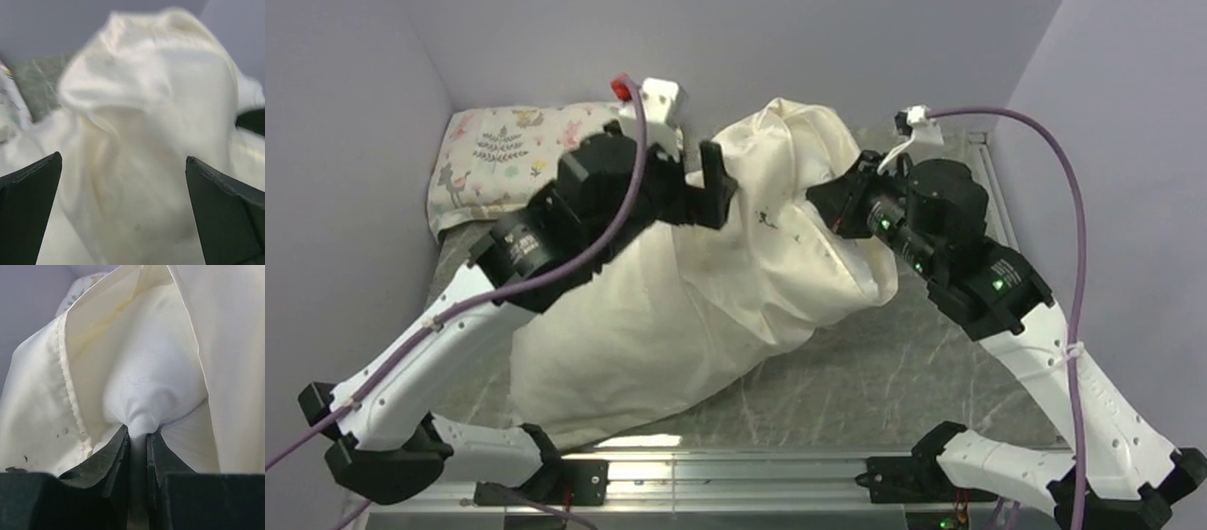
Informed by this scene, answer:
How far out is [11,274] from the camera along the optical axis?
738 mm

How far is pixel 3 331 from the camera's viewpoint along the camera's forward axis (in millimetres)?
746

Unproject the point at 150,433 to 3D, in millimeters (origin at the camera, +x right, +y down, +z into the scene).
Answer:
(9, 18, 122)

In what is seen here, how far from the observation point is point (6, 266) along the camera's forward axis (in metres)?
0.73

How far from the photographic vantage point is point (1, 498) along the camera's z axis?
1.29 inches

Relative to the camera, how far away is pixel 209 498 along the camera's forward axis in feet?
0.10

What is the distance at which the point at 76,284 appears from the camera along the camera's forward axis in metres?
0.81

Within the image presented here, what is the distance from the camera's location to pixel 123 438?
11.6cm

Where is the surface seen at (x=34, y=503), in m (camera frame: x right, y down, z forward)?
(-0.012, 0.013, 0.032)

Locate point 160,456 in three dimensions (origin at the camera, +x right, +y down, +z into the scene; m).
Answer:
(0.011, 0.022, 0.093)

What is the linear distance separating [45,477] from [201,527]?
21 millimetres

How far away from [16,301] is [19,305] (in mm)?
11

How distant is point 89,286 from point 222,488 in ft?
2.67

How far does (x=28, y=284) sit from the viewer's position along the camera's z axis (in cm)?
78.0

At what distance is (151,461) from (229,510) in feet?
0.20

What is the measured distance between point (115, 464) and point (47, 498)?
53 millimetres

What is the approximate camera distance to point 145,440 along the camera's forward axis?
0.12 meters
